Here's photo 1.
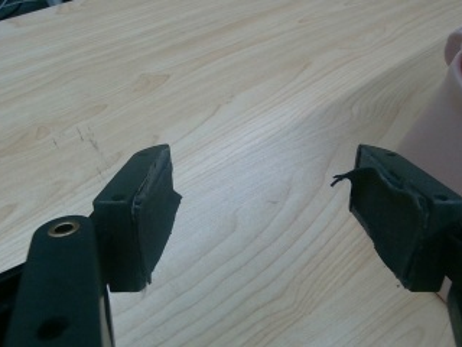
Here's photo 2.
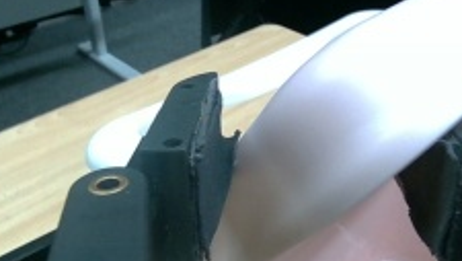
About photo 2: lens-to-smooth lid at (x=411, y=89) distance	7.9cm
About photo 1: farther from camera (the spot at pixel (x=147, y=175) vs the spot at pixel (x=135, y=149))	the spot at pixel (x=135, y=149)
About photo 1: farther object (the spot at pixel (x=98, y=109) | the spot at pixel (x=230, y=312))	the spot at pixel (x=98, y=109)
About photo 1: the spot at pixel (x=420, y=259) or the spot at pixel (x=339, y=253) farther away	the spot at pixel (x=339, y=253)
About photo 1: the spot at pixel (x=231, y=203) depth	23.6cm
